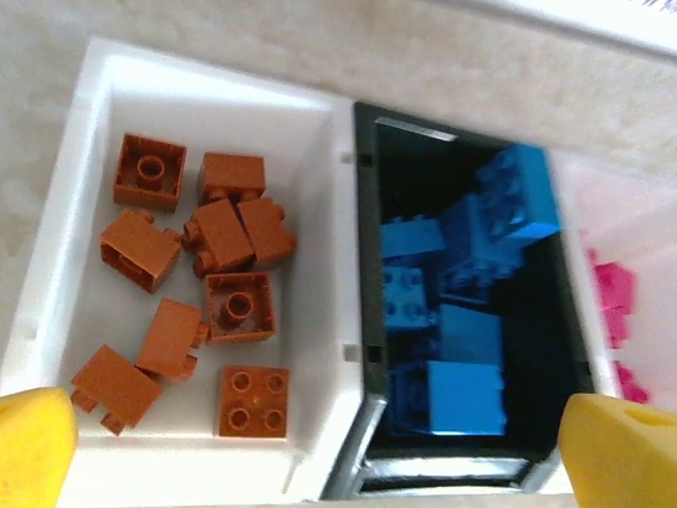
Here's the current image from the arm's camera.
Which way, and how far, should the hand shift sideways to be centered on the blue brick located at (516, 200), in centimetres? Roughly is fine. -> It comes to 10 centimetres to the right.
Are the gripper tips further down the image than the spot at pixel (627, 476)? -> No.
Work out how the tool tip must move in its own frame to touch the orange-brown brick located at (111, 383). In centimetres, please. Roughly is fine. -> The hand-frame displacement from the fingertips to the orange-brown brick located at (111, 383) is 8 centimetres to the left, 7 centimetres down and 8 centimetres forward.
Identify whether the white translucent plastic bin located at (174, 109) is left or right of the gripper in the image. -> My answer: left.
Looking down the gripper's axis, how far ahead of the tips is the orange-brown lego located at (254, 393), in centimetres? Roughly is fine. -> Around 10 centimetres forward.
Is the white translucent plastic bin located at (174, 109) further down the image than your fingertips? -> No.
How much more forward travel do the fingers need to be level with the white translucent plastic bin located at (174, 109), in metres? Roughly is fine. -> 0.16 metres more.
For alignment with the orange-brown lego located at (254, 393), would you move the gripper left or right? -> Left!
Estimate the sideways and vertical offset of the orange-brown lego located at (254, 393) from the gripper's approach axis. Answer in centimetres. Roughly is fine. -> The in-plane displacement from the gripper axis to the orange-brown lego located at (254, 393) amounts to 3 centimetres to the left and 9 centimetres down.
